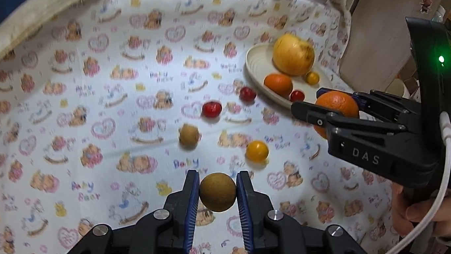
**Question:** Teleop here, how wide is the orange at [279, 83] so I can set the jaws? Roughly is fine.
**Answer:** 47 millimetres

